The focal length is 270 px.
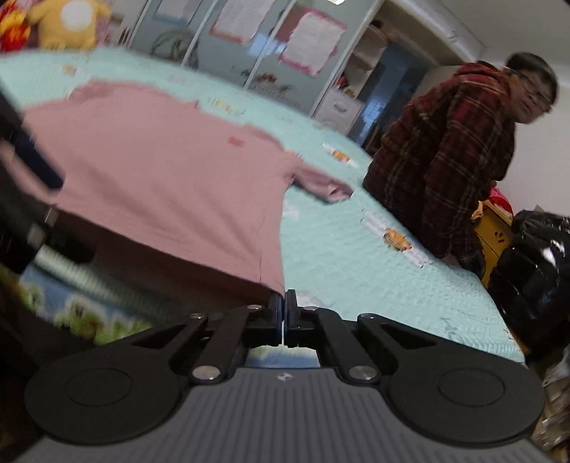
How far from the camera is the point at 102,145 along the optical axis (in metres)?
0.277

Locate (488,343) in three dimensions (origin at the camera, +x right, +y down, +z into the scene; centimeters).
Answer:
(34.8, 19.3, 33.0)

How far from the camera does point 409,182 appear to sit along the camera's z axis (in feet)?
2.153

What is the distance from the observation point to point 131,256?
17.7cm

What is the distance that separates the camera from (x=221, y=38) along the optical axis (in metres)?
1.945

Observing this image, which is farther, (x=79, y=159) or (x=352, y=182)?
(x=352, y=182)

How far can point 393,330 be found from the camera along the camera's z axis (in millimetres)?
83

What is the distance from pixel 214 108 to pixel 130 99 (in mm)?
302

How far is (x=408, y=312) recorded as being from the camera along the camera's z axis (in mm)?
310

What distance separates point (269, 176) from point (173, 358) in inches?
15.97

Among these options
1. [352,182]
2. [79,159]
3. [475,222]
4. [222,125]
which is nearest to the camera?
[79,159]

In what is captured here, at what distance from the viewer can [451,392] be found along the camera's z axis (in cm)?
4.5

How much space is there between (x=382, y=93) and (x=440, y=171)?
4.376 metres

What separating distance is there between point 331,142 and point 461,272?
33.37 inches

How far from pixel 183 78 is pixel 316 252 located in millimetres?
1151

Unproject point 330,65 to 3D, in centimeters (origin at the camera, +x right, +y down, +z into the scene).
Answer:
(41.6, -158.3, 213.8)

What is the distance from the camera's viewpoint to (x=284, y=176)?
18.58 inches

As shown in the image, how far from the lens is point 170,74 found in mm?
993

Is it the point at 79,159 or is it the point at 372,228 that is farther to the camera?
the point at 372,228

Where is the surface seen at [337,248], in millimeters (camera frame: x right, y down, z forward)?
(71, 22, 368)

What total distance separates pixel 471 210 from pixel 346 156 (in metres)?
0.619

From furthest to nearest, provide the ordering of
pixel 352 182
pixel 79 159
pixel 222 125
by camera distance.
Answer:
pixel 352 182 → pixel 222 125 → pixel 79 159

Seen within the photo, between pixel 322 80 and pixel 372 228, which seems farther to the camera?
pixel 322 80
